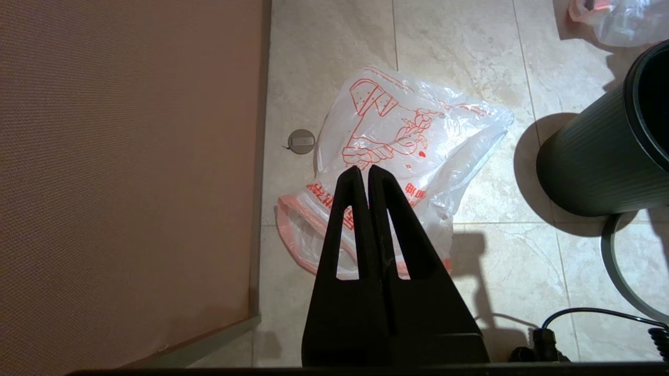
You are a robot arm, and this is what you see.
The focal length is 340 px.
Q1. Guess how far the new bag @ (418,136) is from the lens.
A) 43.1 centimeters
B) 114.2 centimeters
C) 186.0 centimeters
D) 70.2 centimeters
A1. D

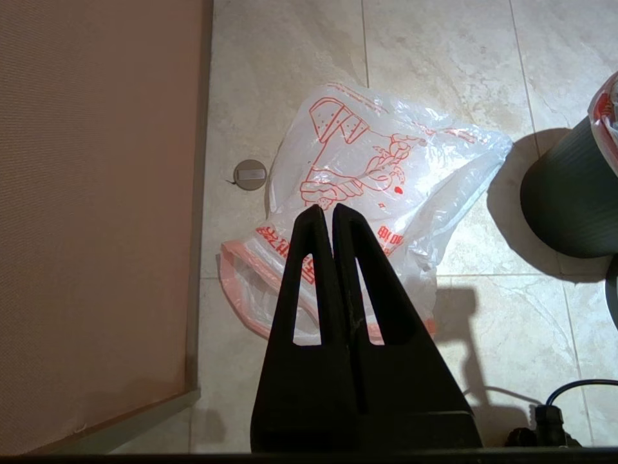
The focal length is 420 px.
Q2. Guess how far the spot at (6,441) is from the lens.
A) 12.4 centimeters
B) 51.6 centimeters
C) 105.2 centimeters
D) 25.3 centimeters
A2. D

